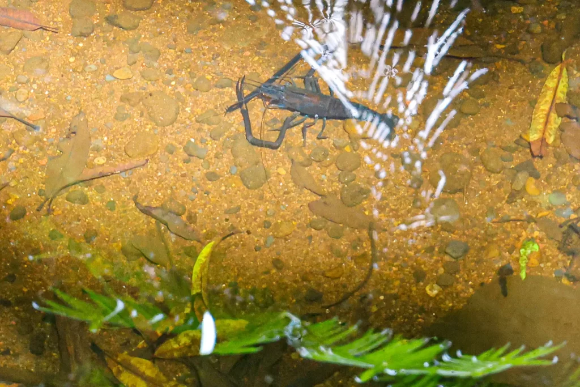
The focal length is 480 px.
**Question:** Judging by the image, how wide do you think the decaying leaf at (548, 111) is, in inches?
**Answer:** 0.9

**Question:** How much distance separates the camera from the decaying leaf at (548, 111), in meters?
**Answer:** 0.356

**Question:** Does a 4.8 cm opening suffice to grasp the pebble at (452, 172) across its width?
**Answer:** Yes.

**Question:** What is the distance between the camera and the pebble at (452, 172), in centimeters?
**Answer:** 35.0

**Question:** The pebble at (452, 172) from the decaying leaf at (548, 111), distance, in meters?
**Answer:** 0.087

